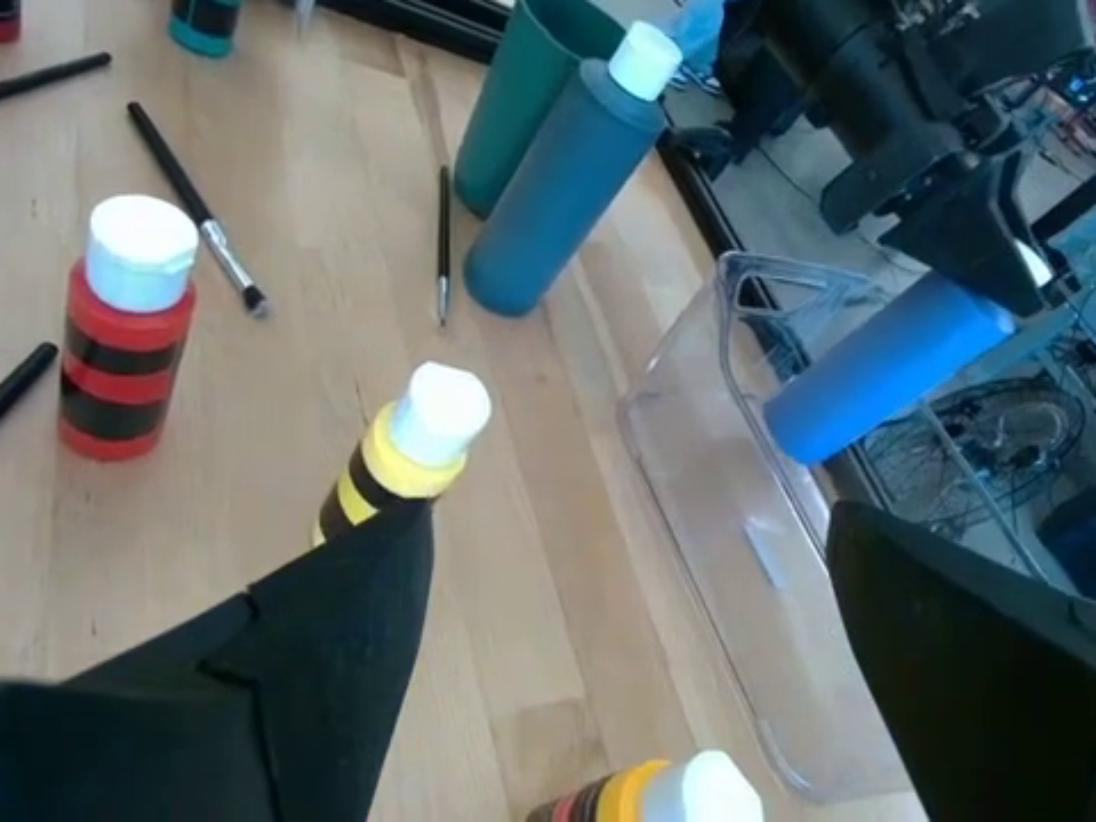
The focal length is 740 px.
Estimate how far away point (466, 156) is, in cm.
44.8
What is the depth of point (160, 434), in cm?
27.6
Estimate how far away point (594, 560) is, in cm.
35.0
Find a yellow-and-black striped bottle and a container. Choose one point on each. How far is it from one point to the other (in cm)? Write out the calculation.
Yellow-and-black striped bottle: at (407, 460), depth: about 23.5 cm
Container: at (498, 135), depth: about 42.0 cm
Offset in the image plane: about 17.0 cm
Depth offset = 42.0 - 23.5 = 18.5 cm
Distance = sqrt(offset in the image plane^2 + depth offset^2) = sqrt(17.0^2 + 18.5^2) = 25.1 cm
